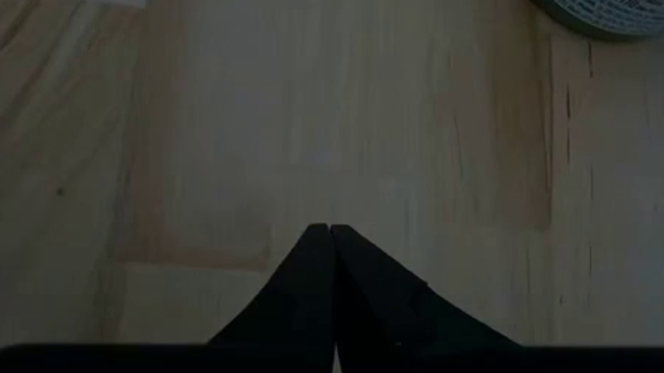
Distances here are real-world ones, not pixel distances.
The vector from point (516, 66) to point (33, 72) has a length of 15.9 centimetres.
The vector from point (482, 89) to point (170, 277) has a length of 11.9 centimetres.
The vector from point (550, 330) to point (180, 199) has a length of 12.1 centimetres.
